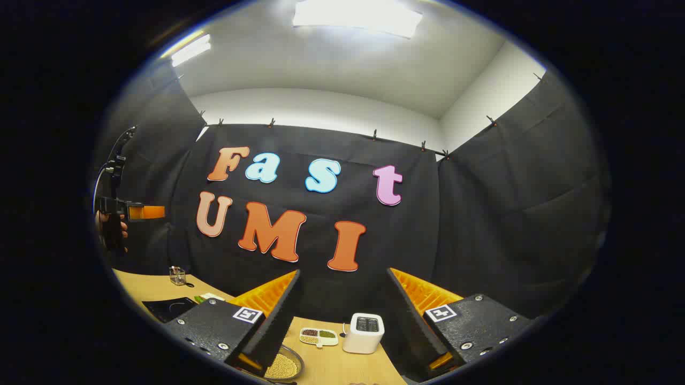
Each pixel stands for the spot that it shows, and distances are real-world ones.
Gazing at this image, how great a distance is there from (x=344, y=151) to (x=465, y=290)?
1.029 metres

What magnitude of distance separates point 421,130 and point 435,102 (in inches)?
18.84

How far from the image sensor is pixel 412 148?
3.135 ft

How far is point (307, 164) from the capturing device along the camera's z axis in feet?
3.034

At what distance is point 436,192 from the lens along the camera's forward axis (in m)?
0.851

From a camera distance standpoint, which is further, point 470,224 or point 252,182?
point 252,182

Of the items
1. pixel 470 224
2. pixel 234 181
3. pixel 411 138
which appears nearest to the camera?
pixel 470 224

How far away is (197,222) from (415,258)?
47.07 inches

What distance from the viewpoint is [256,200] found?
86.3 centimetres

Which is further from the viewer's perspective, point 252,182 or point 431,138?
point 431,138

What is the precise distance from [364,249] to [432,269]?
15.02 inches

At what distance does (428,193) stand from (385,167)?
0.287 m

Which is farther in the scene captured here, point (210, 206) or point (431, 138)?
point (431, 138)

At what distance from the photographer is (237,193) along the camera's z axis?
2.832 ft

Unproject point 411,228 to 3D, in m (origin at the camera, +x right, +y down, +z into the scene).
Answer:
(0.357, 0.110, 0.825)

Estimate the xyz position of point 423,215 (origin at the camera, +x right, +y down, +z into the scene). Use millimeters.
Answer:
(423, 39, 833)

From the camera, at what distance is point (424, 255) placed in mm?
783

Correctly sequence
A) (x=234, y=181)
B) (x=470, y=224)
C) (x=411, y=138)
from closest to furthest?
(x=470, y=224) < (x=234, y=181) < (x=411, y=138)

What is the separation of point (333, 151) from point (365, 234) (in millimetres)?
552

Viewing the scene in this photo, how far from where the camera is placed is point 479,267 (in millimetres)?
528

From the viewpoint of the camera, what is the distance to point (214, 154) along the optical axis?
934mm

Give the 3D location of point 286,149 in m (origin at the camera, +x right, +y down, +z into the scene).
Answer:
(-0.314, -0.396, 0.950)

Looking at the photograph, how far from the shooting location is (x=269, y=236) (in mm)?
830
